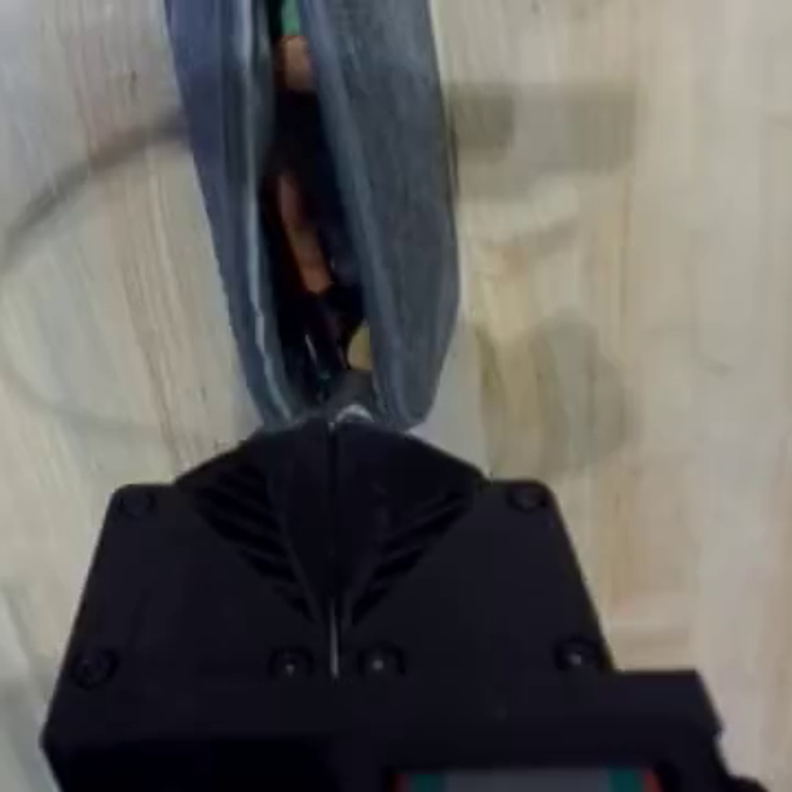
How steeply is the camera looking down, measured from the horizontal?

67 deg

